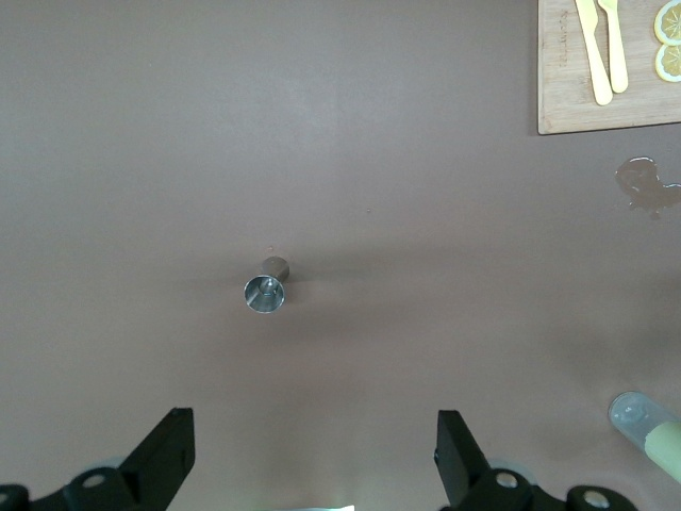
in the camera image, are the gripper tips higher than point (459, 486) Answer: Yes.
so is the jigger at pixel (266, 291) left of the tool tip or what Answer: Yes
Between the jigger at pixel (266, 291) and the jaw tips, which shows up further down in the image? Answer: The jaw tips are further down in the image.
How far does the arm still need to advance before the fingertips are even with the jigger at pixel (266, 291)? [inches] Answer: 13.5 in from the fingertips.
